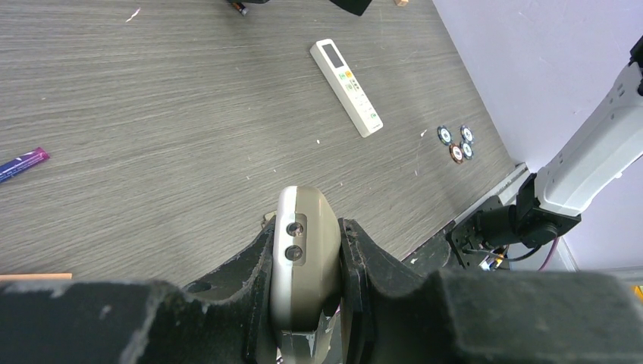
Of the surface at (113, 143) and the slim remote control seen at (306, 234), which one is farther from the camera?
The surface at (113, 143).

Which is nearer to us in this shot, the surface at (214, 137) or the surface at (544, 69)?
The surface at (214, 137).

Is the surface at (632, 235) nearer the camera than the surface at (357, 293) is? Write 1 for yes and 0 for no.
0

